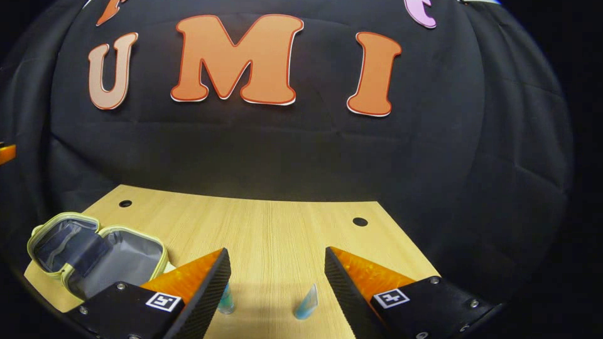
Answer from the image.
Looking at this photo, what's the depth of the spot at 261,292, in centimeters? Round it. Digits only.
33

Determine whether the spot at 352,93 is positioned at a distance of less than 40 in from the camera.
Yes.

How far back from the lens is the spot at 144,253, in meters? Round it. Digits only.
0.32

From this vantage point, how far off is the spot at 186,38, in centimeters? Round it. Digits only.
38

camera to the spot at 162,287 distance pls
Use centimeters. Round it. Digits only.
7

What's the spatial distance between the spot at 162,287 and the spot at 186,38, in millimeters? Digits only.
623

